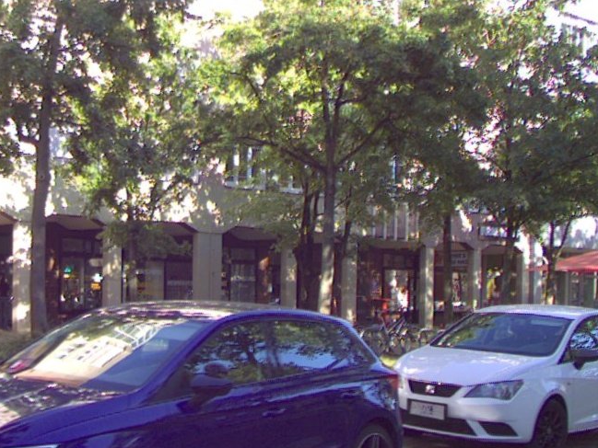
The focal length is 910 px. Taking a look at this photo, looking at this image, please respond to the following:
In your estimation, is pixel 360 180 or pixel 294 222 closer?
pixel 360 180

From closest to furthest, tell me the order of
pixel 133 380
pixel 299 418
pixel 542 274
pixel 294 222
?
pixel 133 380
pixel 299 418
pixel 294 222
pixel 542 274

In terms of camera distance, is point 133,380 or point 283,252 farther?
point 283,252

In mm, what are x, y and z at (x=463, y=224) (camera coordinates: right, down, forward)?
(5398, 98, 33298)

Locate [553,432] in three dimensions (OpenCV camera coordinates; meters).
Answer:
(2.35, 1.93, 9.31)

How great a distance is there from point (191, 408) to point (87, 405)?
68cm

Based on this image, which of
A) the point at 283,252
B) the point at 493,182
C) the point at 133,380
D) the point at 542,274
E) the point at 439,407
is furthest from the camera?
the point at 542,274

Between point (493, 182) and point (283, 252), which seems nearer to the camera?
point (493, 182)

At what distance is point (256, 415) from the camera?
18.3 feet

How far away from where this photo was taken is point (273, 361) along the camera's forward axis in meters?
5.99

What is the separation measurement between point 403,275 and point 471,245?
300 cm

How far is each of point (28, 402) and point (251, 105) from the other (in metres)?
14.7

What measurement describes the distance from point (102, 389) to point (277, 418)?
1276 millimetres

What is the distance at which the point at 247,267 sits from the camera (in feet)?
116

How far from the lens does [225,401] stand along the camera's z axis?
5.41 meters

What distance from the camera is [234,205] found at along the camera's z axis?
31.2m

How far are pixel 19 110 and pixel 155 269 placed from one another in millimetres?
18101

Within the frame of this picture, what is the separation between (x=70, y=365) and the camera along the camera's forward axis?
5582mm

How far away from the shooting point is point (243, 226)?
111 ft

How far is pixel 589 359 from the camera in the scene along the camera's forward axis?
32.3 ft

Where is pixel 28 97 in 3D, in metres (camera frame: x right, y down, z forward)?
(-4.45, -2.05, 14.73)

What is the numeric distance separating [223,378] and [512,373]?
12.3 feet

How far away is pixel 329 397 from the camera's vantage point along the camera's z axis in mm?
6259
